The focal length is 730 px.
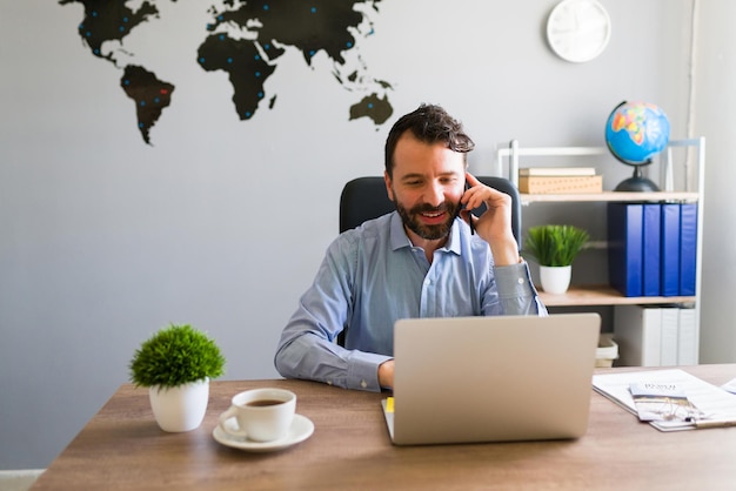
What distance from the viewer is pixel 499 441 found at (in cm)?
109

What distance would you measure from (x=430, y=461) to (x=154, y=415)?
441 mm

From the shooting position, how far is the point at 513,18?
2.69 meters

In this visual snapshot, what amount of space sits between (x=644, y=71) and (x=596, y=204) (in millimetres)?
529

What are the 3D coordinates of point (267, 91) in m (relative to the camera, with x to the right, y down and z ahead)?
(-0.36, -0.56, 2.66)

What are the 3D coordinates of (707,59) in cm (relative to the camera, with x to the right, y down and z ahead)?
(123, -68, 266)

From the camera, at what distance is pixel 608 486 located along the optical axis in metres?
0.94

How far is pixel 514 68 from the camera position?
2.71m

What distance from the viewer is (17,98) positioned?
8.54ft

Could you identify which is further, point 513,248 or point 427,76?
point 427,76

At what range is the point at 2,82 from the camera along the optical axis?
8.50 ft

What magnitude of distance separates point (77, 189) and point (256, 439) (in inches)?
74.3

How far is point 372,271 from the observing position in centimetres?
167

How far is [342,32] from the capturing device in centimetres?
264

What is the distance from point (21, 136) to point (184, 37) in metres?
0.68

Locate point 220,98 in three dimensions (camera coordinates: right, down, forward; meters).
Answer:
(-0.53, -0.53, 2.65)

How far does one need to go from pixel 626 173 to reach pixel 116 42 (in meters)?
1.92

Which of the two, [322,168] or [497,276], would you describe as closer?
[497,276]

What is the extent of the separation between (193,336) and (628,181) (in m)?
1.91

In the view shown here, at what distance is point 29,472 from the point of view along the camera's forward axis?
274 cm

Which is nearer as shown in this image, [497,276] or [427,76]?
[497,276]
